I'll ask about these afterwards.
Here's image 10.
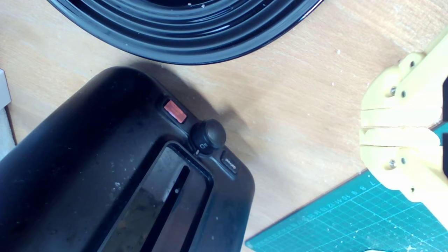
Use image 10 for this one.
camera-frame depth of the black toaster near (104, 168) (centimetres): 21.4
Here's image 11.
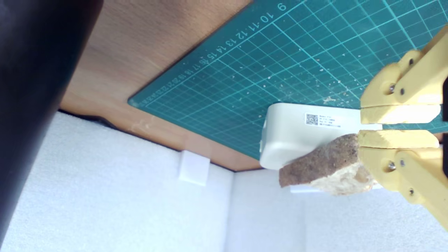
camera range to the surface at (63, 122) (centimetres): 47.9
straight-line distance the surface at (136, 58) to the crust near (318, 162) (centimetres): 24.7
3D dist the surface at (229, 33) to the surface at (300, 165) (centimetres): 18.6
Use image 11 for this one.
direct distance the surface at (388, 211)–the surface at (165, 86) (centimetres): 38.8
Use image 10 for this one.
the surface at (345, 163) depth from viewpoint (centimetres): 33.2
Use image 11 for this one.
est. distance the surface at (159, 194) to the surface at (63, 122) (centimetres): 23.4
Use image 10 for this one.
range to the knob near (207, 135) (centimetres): 27.9
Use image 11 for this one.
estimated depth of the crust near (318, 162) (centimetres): 29.9
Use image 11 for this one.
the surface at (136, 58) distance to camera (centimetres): 31.2
